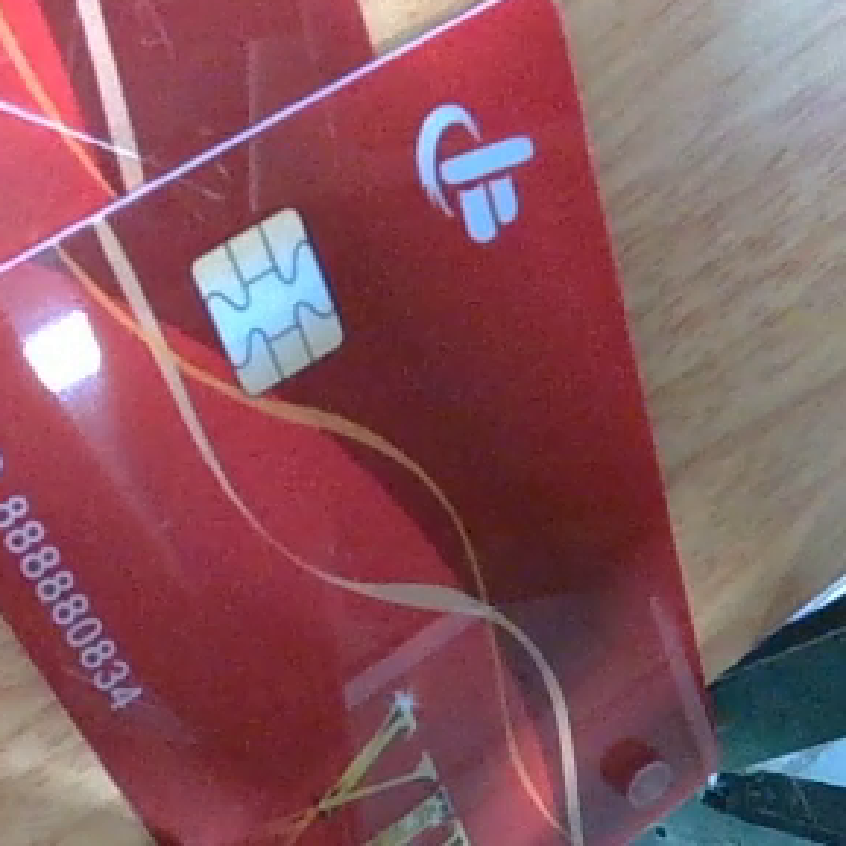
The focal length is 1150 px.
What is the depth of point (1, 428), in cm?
7.4
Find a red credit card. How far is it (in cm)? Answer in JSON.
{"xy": [285, 452], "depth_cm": 8.4}
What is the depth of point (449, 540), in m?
0.095
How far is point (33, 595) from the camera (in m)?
0.080
